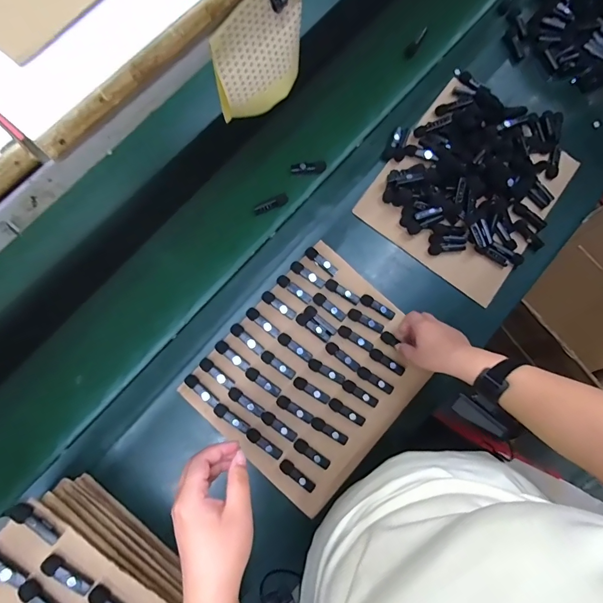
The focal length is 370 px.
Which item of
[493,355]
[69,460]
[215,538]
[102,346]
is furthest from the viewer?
[102,346]

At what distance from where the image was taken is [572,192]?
732 mm

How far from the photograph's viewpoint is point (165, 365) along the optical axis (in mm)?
631

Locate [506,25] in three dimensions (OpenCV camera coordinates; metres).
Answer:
(0.416, -0.559, 0.760)

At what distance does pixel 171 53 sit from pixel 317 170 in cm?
48.9

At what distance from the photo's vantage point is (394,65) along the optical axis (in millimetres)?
731

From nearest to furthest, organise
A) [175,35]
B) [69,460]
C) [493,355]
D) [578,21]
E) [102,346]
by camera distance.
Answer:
[175,35]
[493,355]
[69,460]
[102,346]
[578,21]

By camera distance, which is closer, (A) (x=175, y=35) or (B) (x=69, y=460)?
(A) (x=175, y=35)

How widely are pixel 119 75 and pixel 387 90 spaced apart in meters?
0.633

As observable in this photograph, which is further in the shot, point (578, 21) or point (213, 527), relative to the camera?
point (578, 21)

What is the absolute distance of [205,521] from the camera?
1.038ft

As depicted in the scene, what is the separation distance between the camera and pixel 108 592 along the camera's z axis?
0.465 m

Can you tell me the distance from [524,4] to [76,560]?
4.031 feet

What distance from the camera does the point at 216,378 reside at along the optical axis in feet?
2.002

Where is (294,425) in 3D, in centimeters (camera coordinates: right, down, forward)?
(-1.1, 20.1, 60.7)

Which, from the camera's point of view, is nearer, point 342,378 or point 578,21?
point 342,378

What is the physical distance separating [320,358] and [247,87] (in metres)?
0.421

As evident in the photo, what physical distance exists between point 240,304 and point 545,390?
439 mm

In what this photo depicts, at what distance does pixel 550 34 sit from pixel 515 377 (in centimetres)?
73.2

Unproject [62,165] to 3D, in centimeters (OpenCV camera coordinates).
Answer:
(-14.7, -8.4, 23.1)

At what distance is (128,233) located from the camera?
71.4cm

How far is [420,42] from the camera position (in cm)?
75.2

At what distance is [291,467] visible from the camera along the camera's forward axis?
1.957 ft
